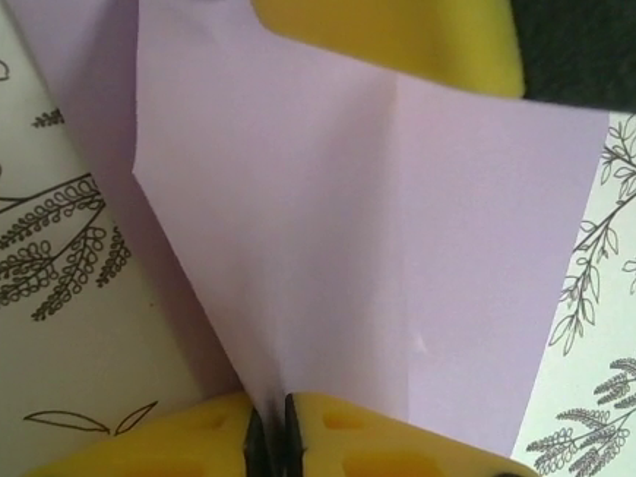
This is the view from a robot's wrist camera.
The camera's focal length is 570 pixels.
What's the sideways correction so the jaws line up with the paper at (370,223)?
0.016 metres right
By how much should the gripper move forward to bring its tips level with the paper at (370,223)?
approximately 0.017 metres
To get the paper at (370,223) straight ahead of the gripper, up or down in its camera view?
up
